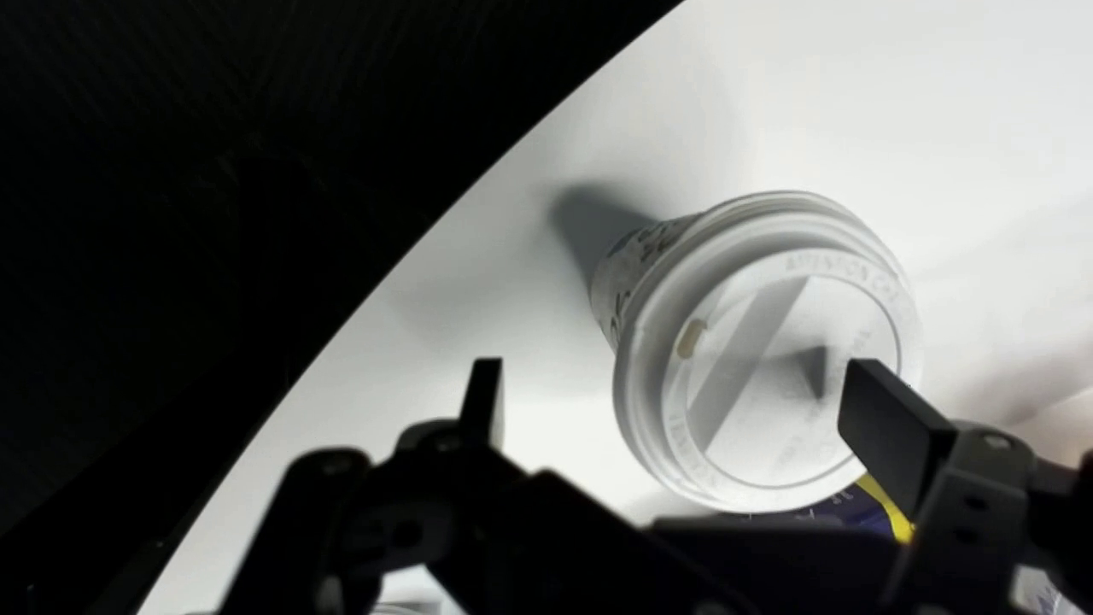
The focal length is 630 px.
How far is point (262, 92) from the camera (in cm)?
92.0
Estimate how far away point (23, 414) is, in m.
0.966
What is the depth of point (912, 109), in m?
0.281
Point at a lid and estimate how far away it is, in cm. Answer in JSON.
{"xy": [749, 334], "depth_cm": 15.7}
